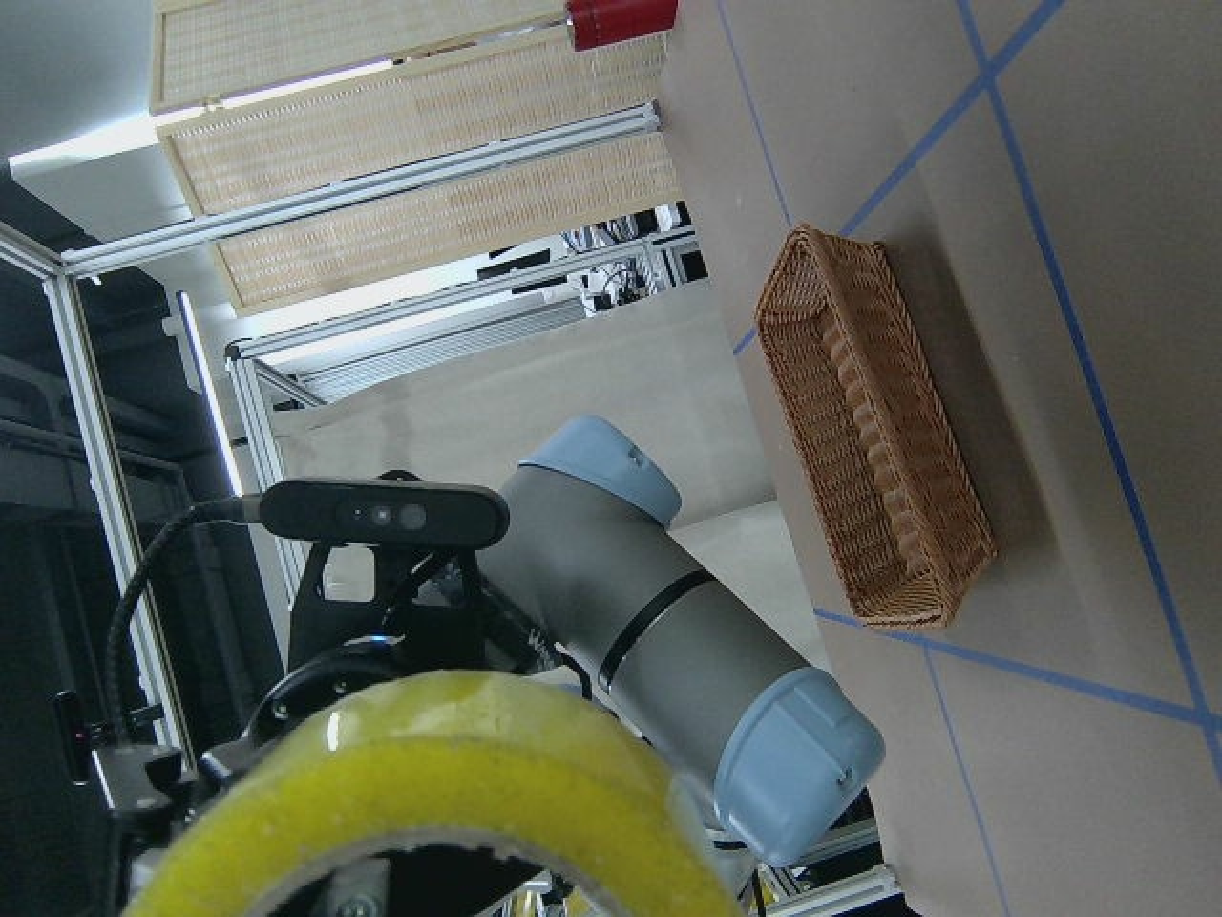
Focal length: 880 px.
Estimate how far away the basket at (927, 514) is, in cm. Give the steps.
Physical size ≈ 33.2 cm
Opposite edges: (791, 231), (942, 625)
Size in the image = √((942 - 791)² + (625 - 231)²) = 422 px
Depth = focal length · physical size / size in the image = 880 · 33.2 / 422 = 69.2 cm
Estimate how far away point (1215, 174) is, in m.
0.385
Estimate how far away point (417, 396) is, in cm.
183.8
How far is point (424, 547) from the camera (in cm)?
33.0
